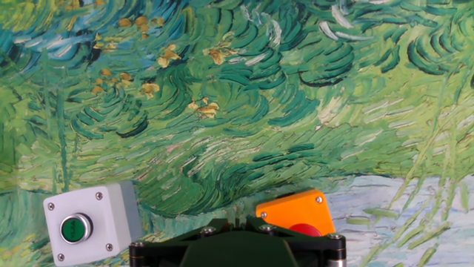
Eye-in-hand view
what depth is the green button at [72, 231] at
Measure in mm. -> 333 millimeters
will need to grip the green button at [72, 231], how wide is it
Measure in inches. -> 0.9 inches
